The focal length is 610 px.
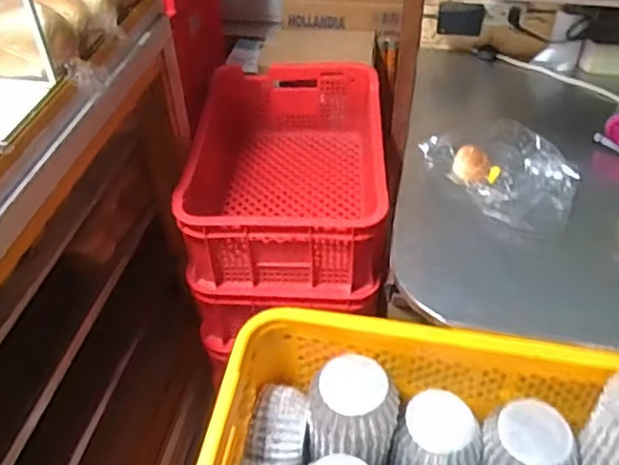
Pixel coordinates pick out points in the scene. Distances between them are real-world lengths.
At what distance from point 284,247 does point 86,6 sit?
498mm

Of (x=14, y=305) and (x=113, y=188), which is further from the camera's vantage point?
(x=113, y=188)

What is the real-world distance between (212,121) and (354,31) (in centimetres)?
44.3

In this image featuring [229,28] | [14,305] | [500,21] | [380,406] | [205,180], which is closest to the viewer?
[380,406]

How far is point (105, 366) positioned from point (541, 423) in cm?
77.0

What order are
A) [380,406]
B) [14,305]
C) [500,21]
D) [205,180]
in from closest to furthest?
[380,406] < [14,305] < [500,21] < [205,180]

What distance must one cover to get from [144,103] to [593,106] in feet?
2.490

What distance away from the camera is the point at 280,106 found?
1.392 metres

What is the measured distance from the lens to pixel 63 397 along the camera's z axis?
3.328 feet

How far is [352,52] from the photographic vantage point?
1446mm

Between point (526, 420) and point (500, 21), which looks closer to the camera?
point (526, 420)

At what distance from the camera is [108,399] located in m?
1.160

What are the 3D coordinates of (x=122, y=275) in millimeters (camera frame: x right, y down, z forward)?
(-356, 79, 1157)

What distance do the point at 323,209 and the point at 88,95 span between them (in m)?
0.585

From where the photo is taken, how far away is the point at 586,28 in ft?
3.189

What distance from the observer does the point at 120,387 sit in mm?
1198

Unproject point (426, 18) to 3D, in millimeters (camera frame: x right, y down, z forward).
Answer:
(208, -383, 1077)

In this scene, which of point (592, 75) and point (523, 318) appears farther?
point (592, 75)

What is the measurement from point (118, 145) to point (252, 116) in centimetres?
38.1

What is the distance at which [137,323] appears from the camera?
1226 mm

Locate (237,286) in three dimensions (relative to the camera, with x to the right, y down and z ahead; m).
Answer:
(-0.133, 0.097, 1.133)

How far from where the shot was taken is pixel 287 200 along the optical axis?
4.264 feet

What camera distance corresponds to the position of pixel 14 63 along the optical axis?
794 millimetres
